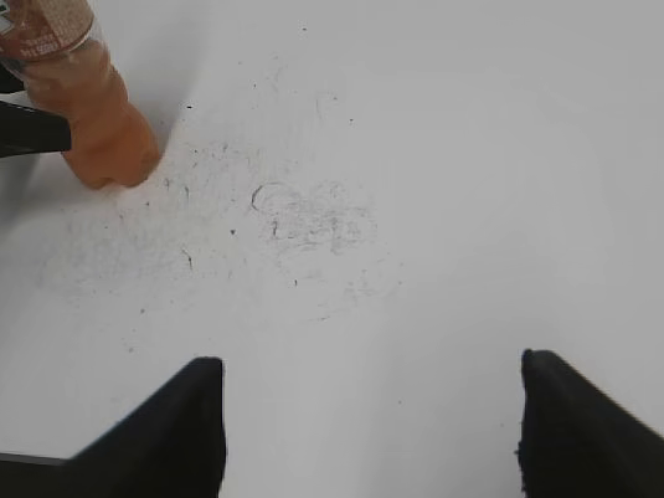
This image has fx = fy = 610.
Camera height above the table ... 0.33 meters.
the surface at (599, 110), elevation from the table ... 0.00 meters.
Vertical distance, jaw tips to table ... 0.21 meters.
